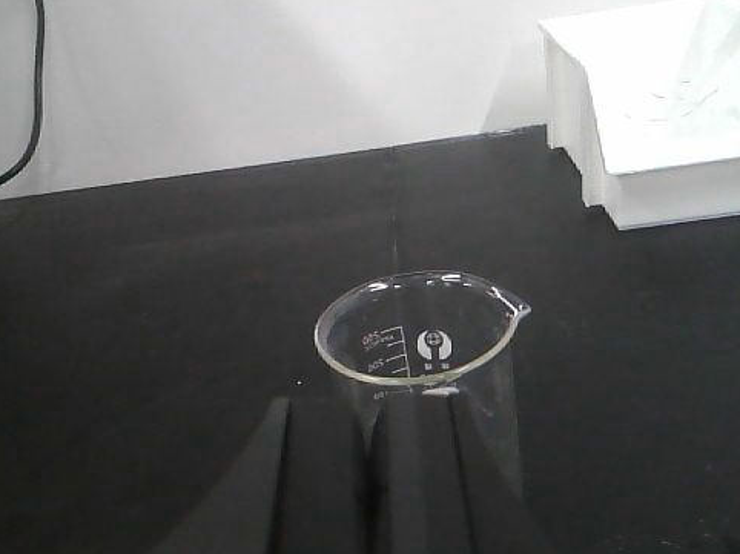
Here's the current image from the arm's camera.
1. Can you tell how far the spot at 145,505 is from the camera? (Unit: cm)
36.4
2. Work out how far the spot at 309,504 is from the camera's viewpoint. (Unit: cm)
8.8
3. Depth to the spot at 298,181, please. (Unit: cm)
72.9
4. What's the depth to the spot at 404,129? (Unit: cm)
77.6
